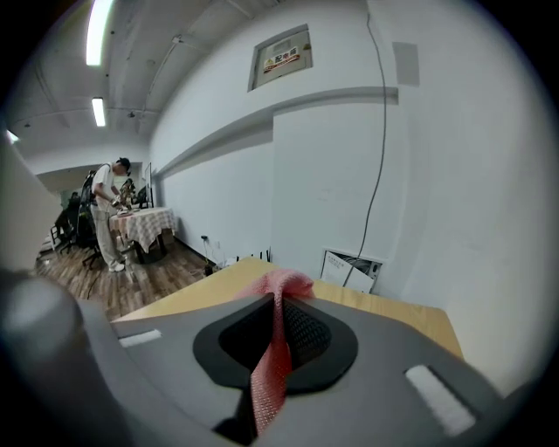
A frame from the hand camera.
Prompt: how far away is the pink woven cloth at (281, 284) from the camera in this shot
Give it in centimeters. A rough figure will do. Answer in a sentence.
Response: From the lens, the pink woven cloth at (281, 284) is about 10 cm away.

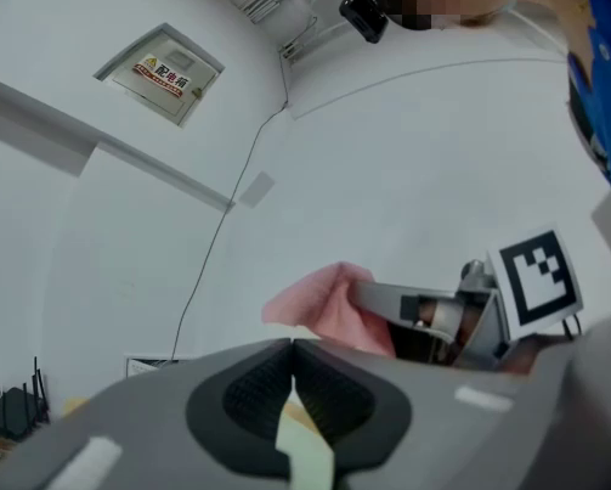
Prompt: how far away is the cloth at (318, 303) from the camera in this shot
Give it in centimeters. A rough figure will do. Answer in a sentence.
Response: From the lens, the cloth at (318, 303) is about 18 cm away.

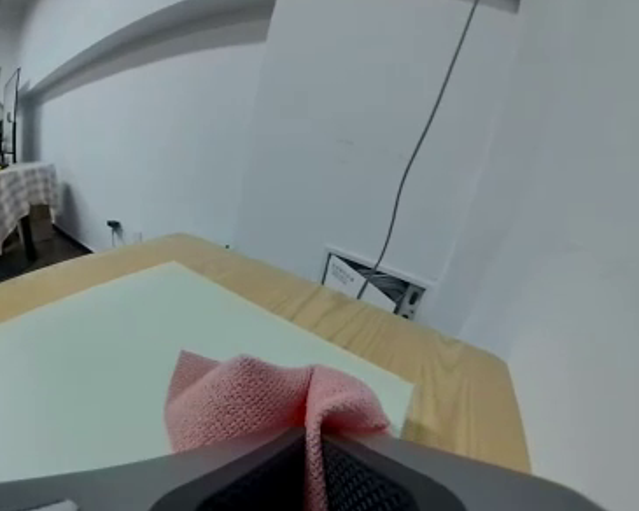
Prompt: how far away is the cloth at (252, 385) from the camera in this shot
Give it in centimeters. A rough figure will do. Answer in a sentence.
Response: From the lens, the cloth at (252, 385) is about 11 cm away.

